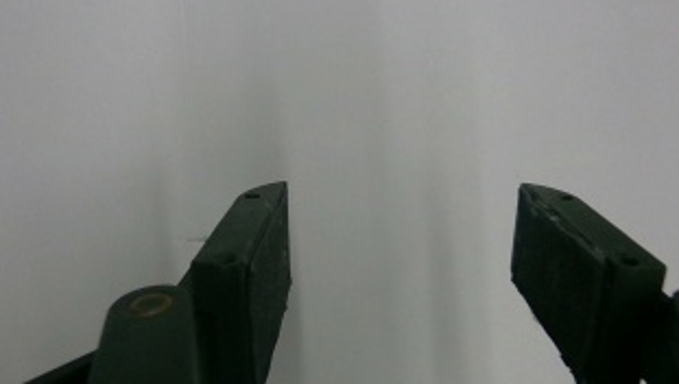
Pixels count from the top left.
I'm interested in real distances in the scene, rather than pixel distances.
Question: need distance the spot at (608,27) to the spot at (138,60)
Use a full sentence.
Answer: The distance from the spot at (608,27) to the spot at (138,60) is 7.8 inches.

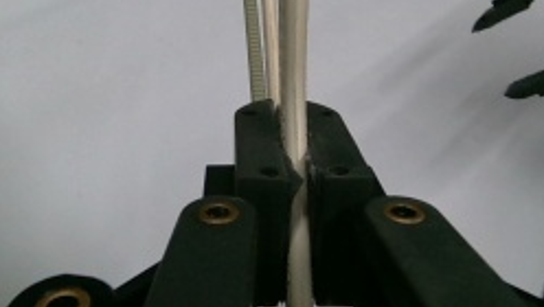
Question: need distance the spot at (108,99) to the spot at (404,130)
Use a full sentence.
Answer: The distance from the spot at (108,99) to the spot at (404,130) is 9.1 inches.

